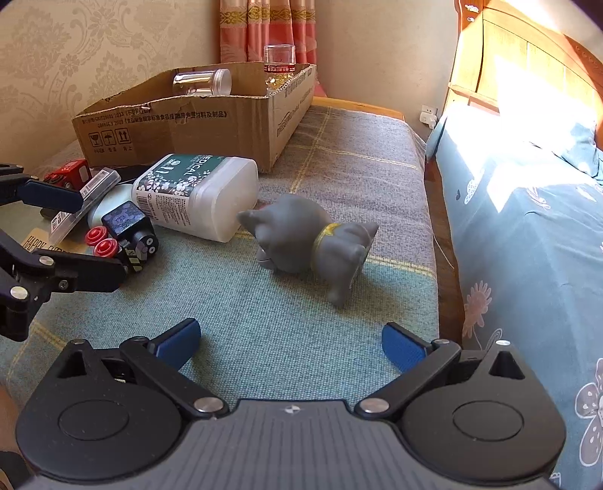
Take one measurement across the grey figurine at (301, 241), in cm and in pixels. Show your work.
Actual size ≈ 7.7 cm
Opposite edges: (237, 215), (362, 267)
Apparent size = √((362 - 237)² + (267 - 215)²) = 135 px
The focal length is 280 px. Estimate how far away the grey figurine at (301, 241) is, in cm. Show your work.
Depth = focal length × actual size / apparent size = 280 × 7.7 / 135 = 16.0 cm
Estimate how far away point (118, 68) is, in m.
0.41
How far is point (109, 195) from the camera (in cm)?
20.5
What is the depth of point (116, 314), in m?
0.15
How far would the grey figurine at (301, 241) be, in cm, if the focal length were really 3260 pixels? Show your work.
Depth = focal length × actual size / apparent size = 3260 × 7.7 / 135 = 185.9 cm
